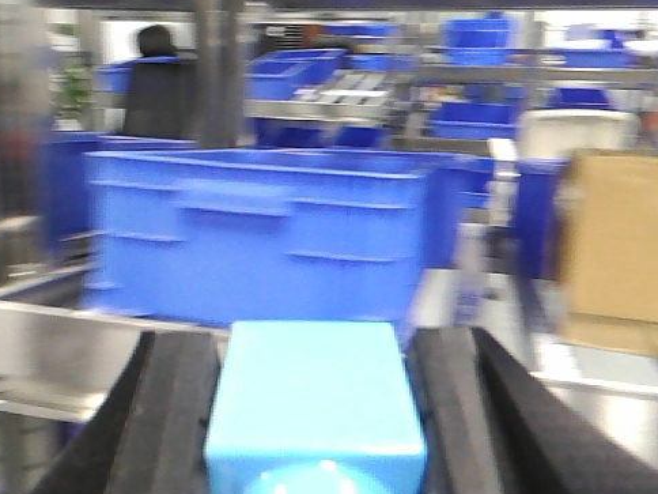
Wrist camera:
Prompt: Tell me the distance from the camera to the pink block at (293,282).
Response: There isn't a pink block in this view.

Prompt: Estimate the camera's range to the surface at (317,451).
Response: 88 mm

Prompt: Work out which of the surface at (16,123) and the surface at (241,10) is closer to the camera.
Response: the surface at (16,123)

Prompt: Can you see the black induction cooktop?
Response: no

